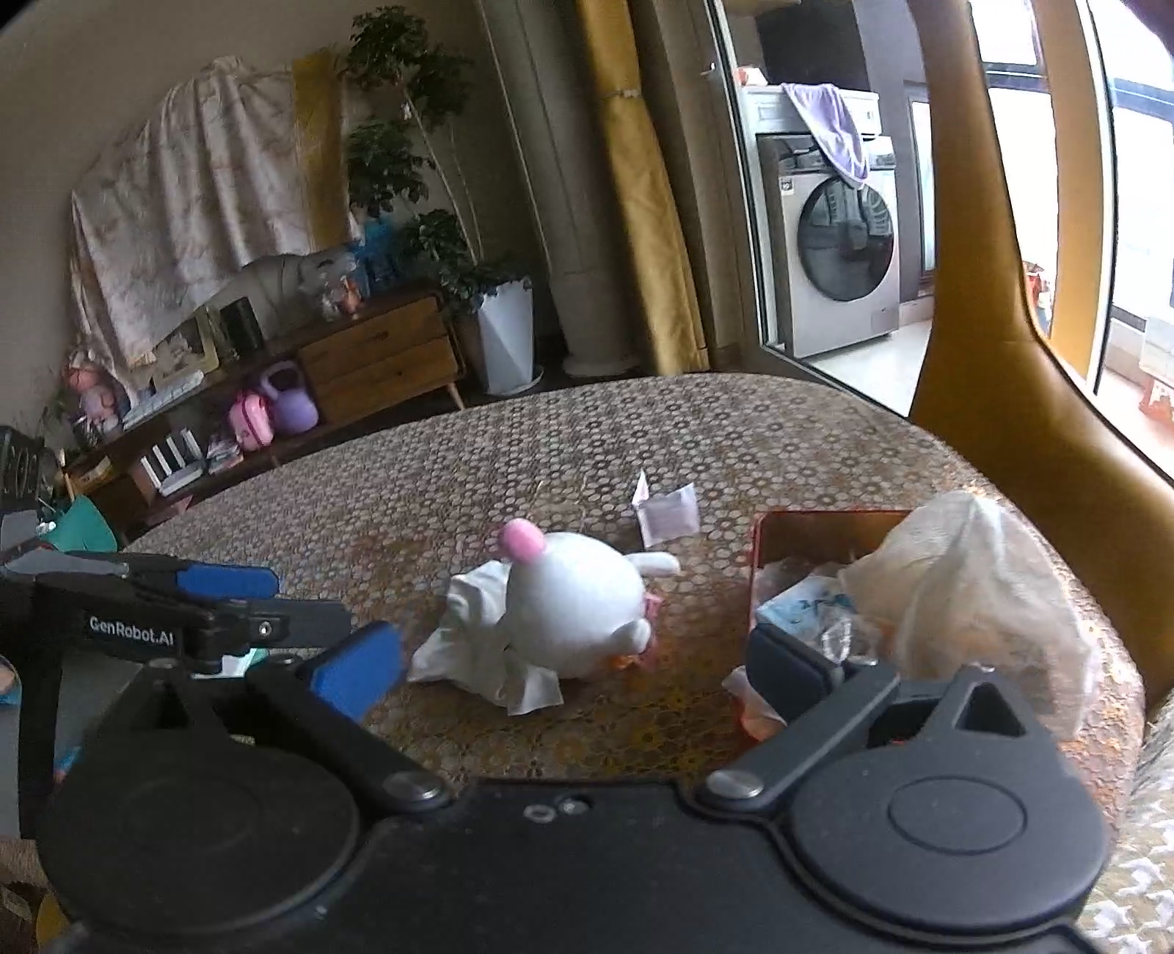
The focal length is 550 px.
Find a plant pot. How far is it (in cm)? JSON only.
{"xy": [499, 332], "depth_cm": 172.9}
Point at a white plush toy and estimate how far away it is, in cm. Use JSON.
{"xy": [577, 601], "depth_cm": 31.2}
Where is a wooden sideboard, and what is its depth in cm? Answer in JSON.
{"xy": [393, 352], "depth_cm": 164.3}
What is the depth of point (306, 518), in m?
0.608
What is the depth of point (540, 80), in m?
1.263
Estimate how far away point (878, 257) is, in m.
1.601
